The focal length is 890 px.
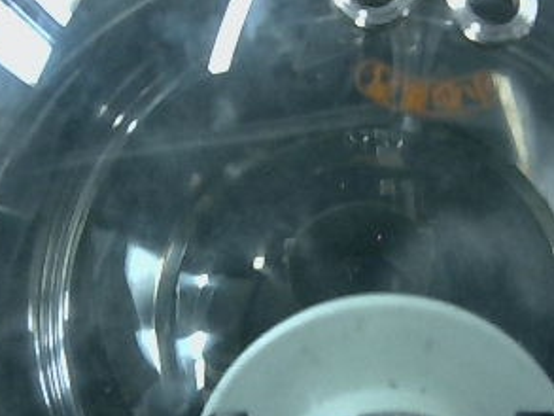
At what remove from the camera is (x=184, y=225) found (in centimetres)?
22.2

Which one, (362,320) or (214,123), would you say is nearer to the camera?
(362,320)

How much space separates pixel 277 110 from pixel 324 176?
0.065ft

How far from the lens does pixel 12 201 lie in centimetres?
20.7

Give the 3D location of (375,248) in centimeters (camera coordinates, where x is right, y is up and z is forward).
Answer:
(2.4, -1.0, 21.9)

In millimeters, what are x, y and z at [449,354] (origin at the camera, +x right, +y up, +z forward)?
(28, -24, 144)

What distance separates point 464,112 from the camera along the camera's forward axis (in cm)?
20.6

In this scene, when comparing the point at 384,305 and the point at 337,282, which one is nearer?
the point at 384,305

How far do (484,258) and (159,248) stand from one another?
0.081m

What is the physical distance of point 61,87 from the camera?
0.665 feet

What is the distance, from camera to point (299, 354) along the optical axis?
147mm

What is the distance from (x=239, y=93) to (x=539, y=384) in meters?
0.101

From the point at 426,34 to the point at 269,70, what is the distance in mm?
37

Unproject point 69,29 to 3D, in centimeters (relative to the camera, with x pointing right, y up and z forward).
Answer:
(-4.5, 3.9, 19.7)

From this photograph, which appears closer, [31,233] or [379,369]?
[379,369]

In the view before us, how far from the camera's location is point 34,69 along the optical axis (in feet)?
0.648

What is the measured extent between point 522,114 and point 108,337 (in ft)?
0.388

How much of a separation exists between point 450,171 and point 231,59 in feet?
0.191

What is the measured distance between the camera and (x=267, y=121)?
0.213m

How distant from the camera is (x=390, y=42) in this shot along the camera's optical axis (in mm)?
202

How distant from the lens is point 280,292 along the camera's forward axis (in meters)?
0.223
